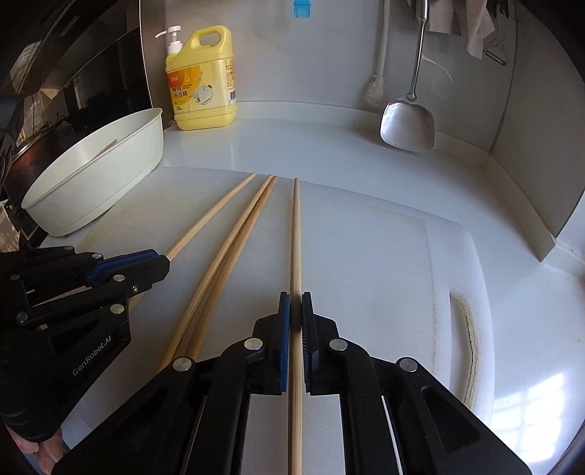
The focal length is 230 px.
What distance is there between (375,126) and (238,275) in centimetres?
38.4

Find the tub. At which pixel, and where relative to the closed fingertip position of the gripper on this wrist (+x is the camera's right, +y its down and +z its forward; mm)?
[110, 175], offset (-213, -122, 55)

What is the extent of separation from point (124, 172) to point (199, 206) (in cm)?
12.8

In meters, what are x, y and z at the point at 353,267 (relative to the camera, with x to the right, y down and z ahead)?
(0.041, 0.013, 0.151)

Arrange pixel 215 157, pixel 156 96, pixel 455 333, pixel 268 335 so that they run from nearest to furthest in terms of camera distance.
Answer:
pixel 268 335 → pixel 455 333 → pixel 215 157 → pixel 156 96

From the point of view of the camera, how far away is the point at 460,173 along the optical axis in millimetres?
289

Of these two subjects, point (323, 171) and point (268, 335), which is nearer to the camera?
point (268, 335)

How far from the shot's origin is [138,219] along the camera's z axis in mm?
186

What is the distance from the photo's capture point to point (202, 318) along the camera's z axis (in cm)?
12.2

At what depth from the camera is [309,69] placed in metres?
0.325

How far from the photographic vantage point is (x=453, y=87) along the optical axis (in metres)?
0.256

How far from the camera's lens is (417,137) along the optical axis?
11.38 inches

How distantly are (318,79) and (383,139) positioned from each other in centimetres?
17.6

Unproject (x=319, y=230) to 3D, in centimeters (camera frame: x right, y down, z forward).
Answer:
(2.0, -1.5, 17.4)

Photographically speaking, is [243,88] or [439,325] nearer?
[439,325]

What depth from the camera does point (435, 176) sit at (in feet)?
0.884

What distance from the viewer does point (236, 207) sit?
19.2cm

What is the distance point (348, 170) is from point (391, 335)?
7.94 inches
